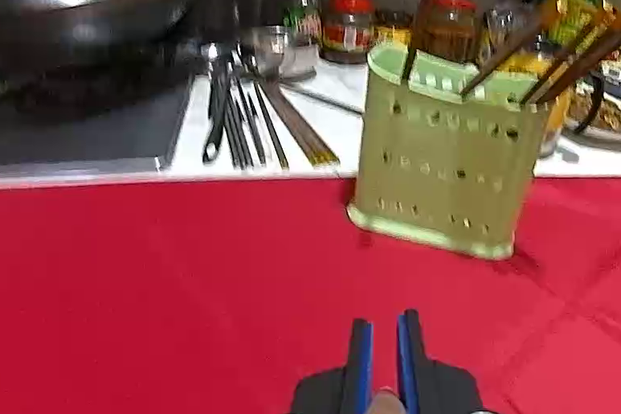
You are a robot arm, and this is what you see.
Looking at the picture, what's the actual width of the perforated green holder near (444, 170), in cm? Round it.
I'd put it at 13 cm.
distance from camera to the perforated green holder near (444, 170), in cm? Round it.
Maybe 37 cm.
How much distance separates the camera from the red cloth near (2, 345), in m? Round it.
Close to 0.24 m.
